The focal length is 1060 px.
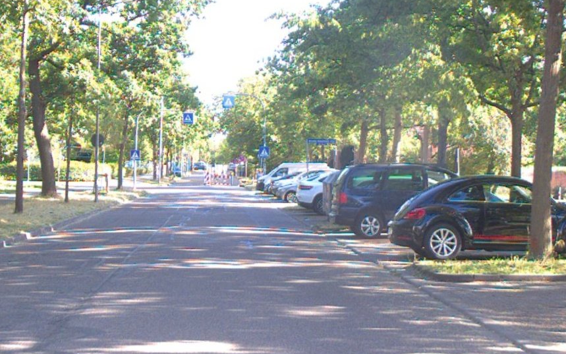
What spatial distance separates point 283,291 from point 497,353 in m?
4.93

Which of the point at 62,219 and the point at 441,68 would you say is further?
the point at 62,219

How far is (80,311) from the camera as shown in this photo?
466 inches

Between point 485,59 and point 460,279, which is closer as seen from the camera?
point 460,279

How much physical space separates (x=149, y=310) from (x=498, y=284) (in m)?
5.66

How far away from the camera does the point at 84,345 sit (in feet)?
30.8

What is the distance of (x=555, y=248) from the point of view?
19202mm

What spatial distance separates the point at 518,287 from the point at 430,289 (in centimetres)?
146

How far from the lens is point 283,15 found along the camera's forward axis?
1167 inches

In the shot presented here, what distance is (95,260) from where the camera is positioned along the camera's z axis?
18.3 meters

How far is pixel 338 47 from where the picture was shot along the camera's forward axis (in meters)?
29.9

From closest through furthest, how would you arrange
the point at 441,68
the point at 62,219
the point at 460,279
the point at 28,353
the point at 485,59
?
1. the point at 28,353
2. the point at 460,279
3. the point at 441,68
4. the point at 62,219
5. the point at 485,59

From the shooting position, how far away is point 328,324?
11.0m

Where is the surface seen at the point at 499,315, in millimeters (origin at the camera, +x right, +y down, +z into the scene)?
(2325, 1422, 11569)

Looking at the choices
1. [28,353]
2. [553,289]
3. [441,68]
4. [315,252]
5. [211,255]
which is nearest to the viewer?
[28,353]

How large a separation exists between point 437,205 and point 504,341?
30.6ft

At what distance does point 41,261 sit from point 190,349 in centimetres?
983

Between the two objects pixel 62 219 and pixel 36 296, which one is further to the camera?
pixel 62 219

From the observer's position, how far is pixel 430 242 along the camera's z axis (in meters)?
19.0

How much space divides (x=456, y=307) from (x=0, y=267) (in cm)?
837

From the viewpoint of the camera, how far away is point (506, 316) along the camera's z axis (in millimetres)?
11638

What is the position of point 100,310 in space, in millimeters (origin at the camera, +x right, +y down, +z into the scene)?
(-2031, 1419, 11778)

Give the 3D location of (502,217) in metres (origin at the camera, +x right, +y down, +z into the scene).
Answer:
(3.87, 0.68, 18.94)
